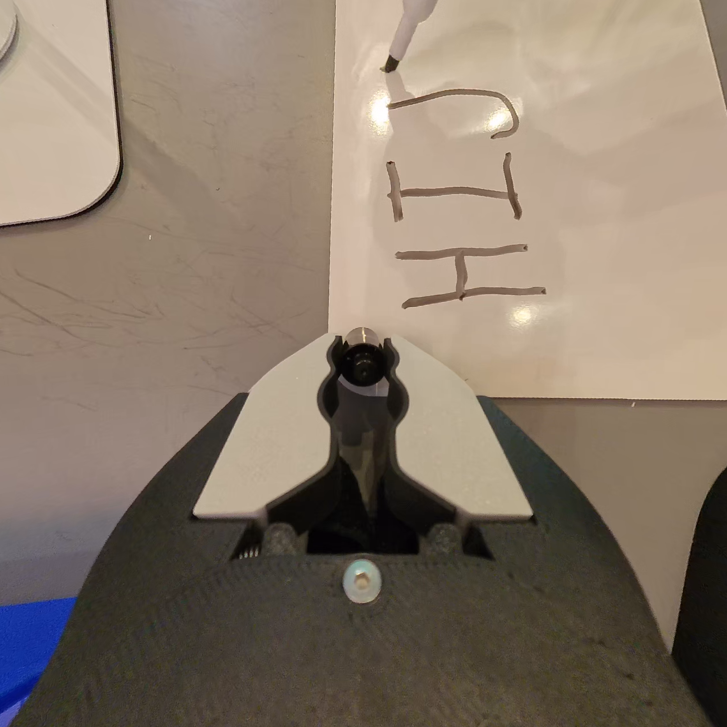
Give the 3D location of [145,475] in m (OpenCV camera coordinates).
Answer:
(-0.092, 0.047, 0.133)

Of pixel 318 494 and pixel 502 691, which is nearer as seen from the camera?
pixel 502 691

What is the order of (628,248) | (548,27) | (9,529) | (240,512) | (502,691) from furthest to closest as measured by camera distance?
(548,27)
(628,248)
(9,529)
(240,512)
(502,691)

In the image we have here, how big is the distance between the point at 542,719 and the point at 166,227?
0.651 feet

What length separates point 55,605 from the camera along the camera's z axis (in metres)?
0.116

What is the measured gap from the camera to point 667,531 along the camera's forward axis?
5.50 inches

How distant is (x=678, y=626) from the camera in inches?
5.21

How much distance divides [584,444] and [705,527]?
61mm

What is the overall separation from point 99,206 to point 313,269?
10.9 cm

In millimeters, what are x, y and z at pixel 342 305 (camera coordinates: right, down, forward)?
(-10, -28, 151)

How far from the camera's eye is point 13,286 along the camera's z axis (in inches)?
5.66

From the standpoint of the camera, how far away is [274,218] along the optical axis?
0.158m

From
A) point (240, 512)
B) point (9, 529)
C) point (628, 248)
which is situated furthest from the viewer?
point (628, 248)

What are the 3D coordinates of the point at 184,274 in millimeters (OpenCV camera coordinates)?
(-85, -42, 150)

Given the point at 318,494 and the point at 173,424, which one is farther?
the point at 173,424

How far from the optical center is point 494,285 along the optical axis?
0.157 metres

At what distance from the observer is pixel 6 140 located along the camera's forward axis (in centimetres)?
15.4

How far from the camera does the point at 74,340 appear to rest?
0.141 m

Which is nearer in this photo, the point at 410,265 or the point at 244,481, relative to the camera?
the point at 244,481

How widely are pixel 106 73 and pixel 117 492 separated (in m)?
0.210

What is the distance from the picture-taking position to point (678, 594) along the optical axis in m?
0.135

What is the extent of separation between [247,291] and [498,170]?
0.482 ft

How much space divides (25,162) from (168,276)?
0.090m
